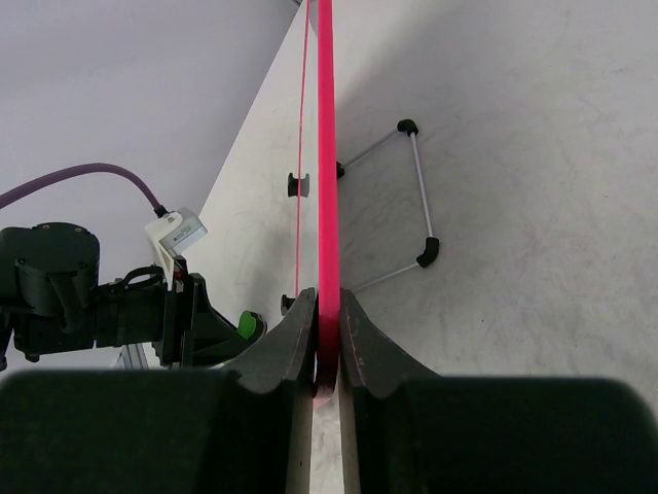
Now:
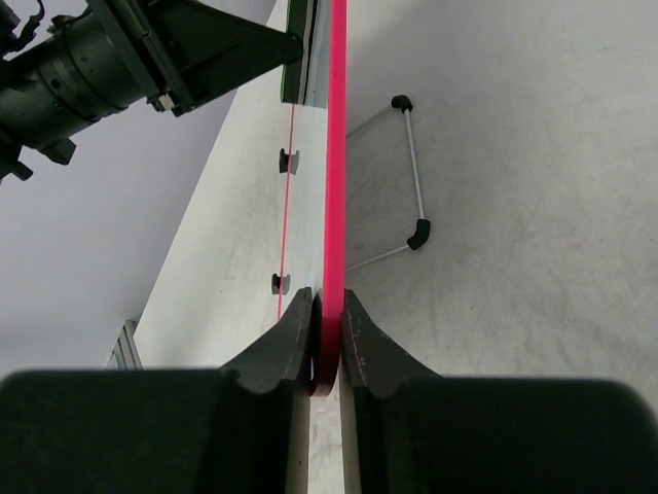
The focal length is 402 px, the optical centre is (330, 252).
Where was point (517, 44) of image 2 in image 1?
[533, 63]
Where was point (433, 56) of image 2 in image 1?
[449, 72]
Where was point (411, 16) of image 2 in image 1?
[428, 34]
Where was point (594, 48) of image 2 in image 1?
[609, 69]
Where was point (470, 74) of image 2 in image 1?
[485, 91]
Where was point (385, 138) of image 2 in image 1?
[399, 151]
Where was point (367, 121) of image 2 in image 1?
[382, 134]
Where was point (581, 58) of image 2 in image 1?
[596, 78]
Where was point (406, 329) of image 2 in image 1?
[416, 340]
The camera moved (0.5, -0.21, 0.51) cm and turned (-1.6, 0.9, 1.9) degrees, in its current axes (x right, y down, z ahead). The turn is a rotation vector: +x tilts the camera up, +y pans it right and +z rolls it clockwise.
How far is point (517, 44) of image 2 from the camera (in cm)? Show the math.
In image 1: (533, 63)
Lens distortion: small
Corrected for the turn = (533, 63) rotated by (1.6, -0.9, -1.9) degrees = (521, 44)
Shift in x = 521 - 517 = 4 px, too small to triangulate
Depth: about 30.3 cm
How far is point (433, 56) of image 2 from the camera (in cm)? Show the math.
In image 1: (449, 72)
Lens distortion: small
Corrected for the turn = (449, 72) rotated by (1.6, -0.9, -1.9) degrees = (437, 55)
Shift in x = 437 - 433 = 4 px, too small to triangulate
Depth: about 36.8 cm
